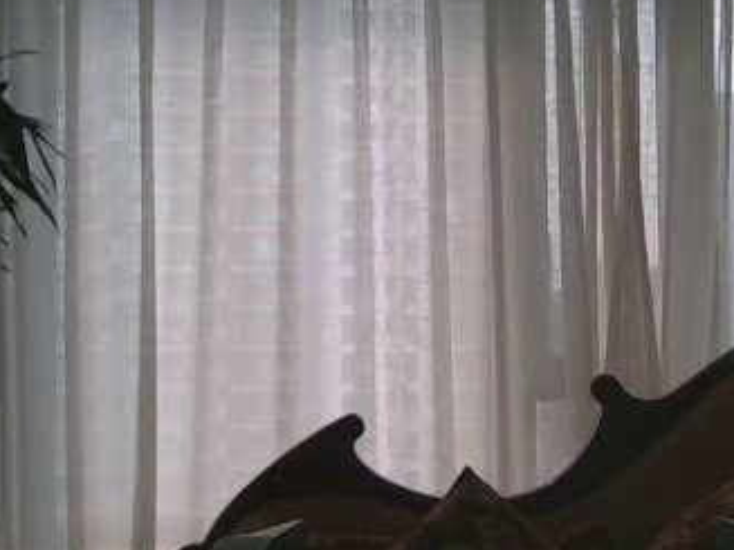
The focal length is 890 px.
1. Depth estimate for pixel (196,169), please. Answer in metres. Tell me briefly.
Its depth is about 2.4 metres.
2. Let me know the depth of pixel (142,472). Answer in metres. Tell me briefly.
Roughly 2.4 metres from the viewpoint.
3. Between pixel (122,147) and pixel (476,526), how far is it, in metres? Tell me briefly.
It's about 1.5 metres.
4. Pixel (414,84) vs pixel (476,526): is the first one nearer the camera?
No.
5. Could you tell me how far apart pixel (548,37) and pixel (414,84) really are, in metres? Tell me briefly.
Around 0.4 metres.
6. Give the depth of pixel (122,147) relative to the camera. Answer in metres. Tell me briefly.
Pixel (122,147) sits about 2.4 metres away.
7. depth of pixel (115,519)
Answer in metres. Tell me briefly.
I'd estimate 2.3 metres.
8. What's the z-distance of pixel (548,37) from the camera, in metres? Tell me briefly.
I'd estimate 2.5 metres.
